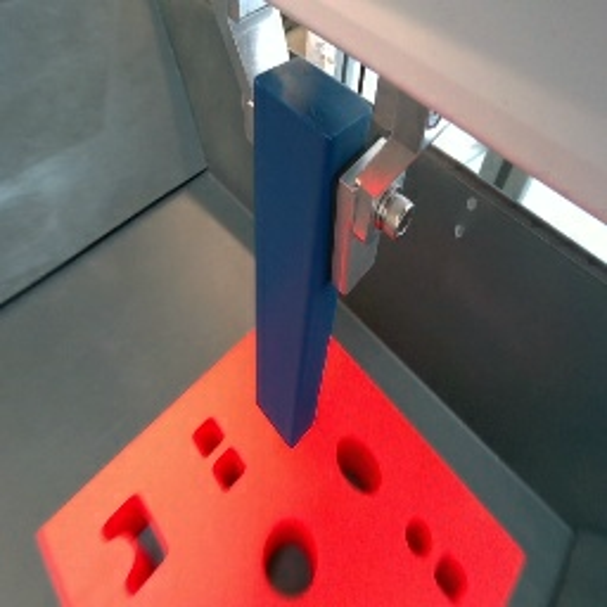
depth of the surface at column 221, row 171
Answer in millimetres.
about 481 millimetres
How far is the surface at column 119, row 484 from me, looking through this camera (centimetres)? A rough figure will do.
about 26 centimetres
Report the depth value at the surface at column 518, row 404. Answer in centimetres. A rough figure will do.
about 31 centimetres
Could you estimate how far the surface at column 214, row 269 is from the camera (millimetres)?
about 419 millimetres
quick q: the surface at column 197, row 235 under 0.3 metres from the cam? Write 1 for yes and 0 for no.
0
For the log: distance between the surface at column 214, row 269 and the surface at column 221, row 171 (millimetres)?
about 117 millimetres
